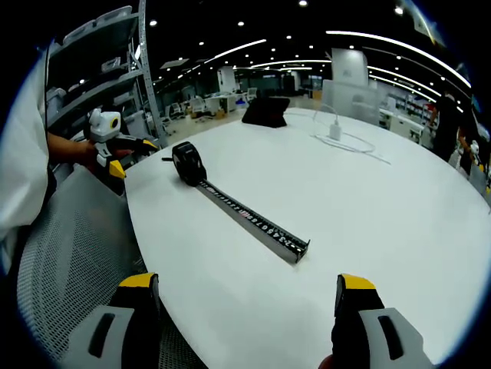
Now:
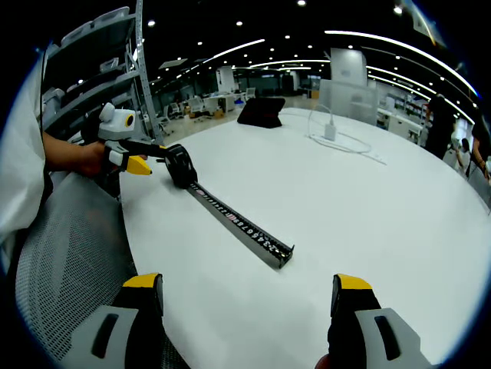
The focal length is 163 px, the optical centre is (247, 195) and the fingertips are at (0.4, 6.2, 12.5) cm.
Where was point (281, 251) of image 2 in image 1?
[297, 246]
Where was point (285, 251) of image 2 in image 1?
[301, 246]
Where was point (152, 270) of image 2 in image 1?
[157, 267]
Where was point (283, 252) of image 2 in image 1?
[299, 247]
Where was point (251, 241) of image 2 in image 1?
[266, 237]
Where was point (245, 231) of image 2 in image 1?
[260, 227]
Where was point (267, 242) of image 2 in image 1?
[282, 238]
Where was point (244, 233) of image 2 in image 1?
[259, 229]
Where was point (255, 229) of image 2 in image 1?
[269, 225]
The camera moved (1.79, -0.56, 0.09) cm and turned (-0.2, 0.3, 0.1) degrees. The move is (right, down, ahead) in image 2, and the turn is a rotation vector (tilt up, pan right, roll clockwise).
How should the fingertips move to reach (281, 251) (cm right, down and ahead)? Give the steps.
Match in image 1: (297, 246)
Lens distortion: too large to triangulate
Depth ≈ 17.6 cm
Right of the camera ≈ 3.8 cm
Down from the camera ≈ 6.5 cm
From the fingertips = (right, down, depth) - fingertips = (3.8, 6.5, 17.6) - (0.4, 6.2, 12.5) = (3.4, 0.3, 5.1) cm
Between the fingers? no
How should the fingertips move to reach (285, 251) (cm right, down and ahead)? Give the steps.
Match in image 1: (301, 246)
Lens distortion: too large to triangulate
Depth ≈ 17.4 cm
Right of the camera ≈ 4.3 cm
Down from the camera ≈ 6.4 cm
From the fingertips = (right, down, depth) - fingertips = (4.3, 6.4, 17.4) - (0.4, 6.2, 12.5) = (3.9, 0.2, 4.9) cm
Between the fingers? no
